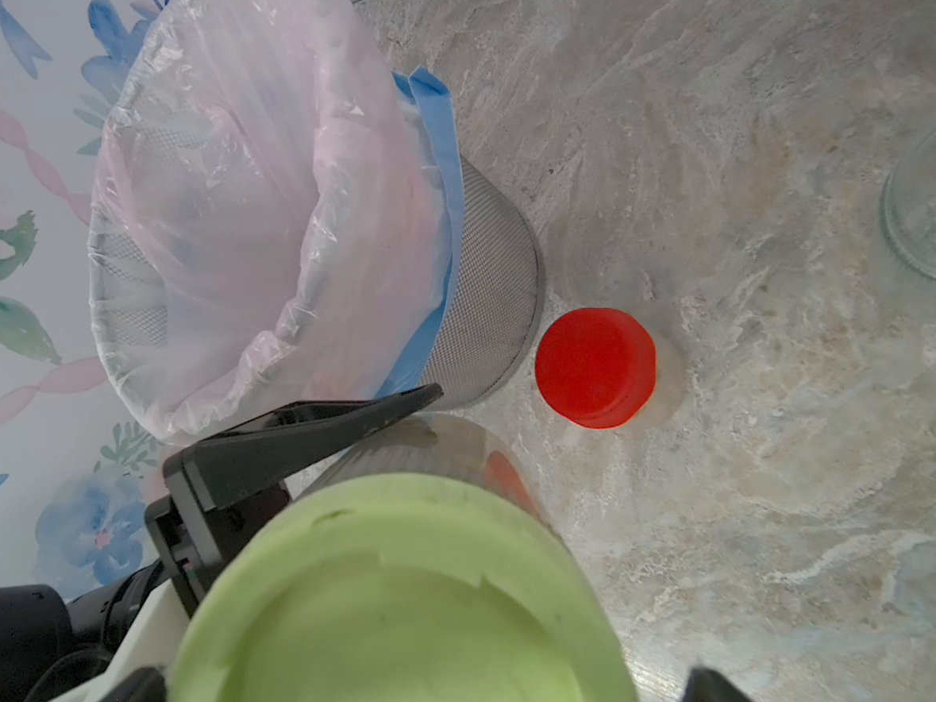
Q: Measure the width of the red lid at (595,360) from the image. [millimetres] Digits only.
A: 72
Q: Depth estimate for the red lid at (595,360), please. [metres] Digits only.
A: 0.325
